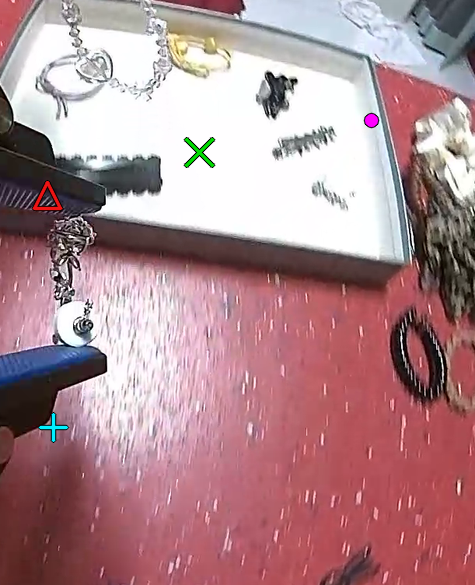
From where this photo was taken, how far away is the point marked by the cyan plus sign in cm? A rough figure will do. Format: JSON {"result_cm": 24}
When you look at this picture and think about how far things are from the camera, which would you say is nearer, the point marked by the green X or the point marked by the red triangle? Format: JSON {"result": "point marked by the red triangle"}
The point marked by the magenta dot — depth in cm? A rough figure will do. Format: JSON {"result_cm": 37}
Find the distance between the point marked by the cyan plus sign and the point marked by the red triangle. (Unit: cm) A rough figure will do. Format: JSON {"result_cm": 18}
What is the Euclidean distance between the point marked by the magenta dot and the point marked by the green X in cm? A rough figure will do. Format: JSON {"result_cm": 15}
